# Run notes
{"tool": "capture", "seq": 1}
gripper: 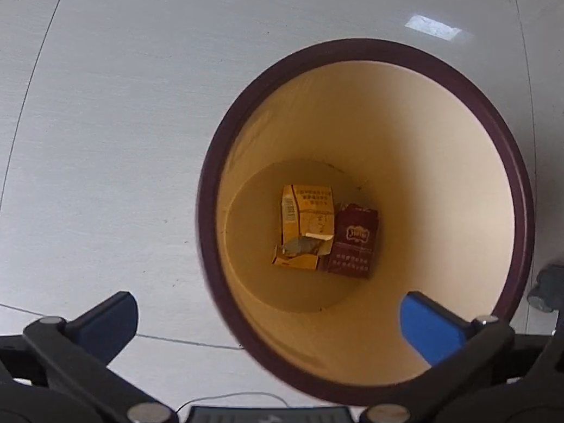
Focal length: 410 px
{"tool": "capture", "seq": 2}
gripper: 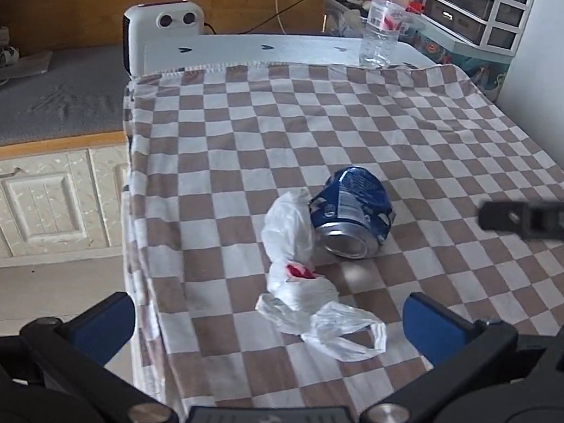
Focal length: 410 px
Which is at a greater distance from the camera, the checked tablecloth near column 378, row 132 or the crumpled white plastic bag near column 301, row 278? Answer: checked tablecloth
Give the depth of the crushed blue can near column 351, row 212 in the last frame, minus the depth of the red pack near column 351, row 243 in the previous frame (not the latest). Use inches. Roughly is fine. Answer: -4
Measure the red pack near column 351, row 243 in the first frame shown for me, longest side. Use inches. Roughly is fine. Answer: 3
